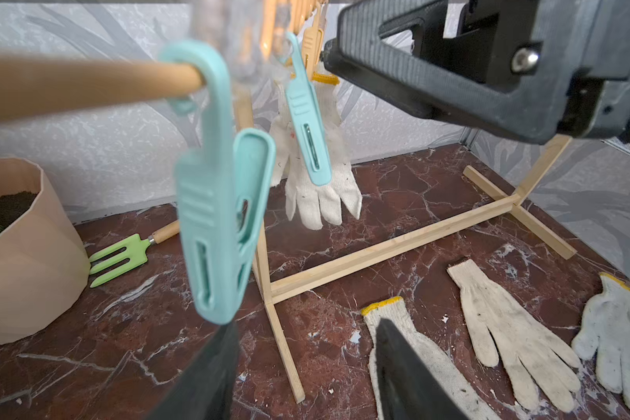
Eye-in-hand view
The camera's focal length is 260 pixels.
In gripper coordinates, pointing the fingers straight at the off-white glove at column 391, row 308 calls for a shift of 14.0 centimeters to the right and 27.4 centimeters down.
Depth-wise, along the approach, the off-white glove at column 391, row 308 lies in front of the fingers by 23.4 centimeters.
